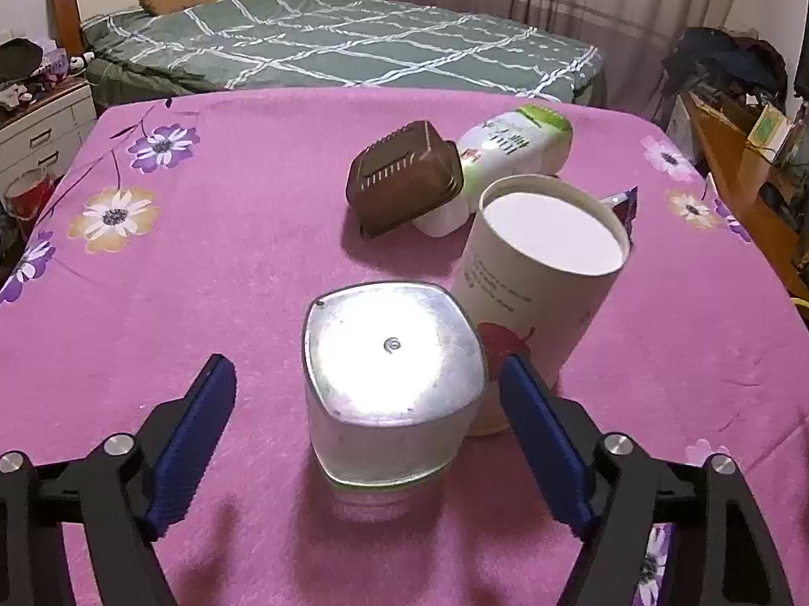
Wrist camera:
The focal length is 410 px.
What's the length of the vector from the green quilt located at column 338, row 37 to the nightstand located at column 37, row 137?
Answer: roughly 1.311m
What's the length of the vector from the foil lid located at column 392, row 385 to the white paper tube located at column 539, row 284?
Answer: roughly 0.050m
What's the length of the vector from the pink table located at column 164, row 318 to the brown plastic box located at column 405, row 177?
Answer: roughly 0.145m
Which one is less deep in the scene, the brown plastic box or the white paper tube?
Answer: the white paper tube
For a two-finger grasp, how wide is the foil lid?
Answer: roughly 0.046m
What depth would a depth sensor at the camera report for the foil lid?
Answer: roughly 0.095m
